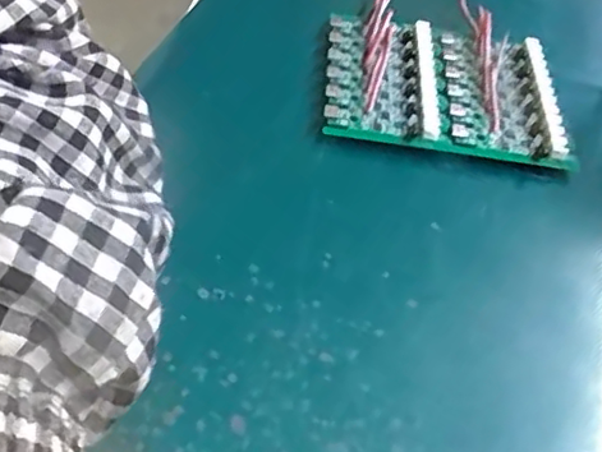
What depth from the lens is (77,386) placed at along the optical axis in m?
0.19

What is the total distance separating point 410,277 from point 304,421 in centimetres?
8.2

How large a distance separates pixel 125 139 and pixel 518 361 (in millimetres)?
172

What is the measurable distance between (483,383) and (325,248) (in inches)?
3.31

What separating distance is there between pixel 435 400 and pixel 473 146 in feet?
0.45

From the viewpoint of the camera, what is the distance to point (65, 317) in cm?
17.6

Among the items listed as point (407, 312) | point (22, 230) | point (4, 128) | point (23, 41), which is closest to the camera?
point (22, 230)

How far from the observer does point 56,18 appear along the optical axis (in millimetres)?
272

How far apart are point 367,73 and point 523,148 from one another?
87 mm

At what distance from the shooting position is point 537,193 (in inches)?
13.77

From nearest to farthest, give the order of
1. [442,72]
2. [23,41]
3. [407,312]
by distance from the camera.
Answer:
[23,41]
[407,312]
[442,72]

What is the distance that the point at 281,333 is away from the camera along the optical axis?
0.28 m

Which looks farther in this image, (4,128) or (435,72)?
(435,72)

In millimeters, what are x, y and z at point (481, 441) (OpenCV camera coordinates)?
(64, 76, 263)

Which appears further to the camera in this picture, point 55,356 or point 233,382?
point 233,382

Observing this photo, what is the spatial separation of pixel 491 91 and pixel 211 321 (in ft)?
0.64

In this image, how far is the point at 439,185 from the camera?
1.149 ft

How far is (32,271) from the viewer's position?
0.17 metres

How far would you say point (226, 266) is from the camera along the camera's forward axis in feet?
0.99

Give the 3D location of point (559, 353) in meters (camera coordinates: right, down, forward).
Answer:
(0.099, 0.049, 0.288)

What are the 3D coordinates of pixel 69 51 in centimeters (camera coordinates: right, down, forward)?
(-8.7, -6.6, 27.3)

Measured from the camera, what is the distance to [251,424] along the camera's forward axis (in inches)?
10.10

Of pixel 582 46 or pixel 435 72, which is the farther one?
pixel 582 46
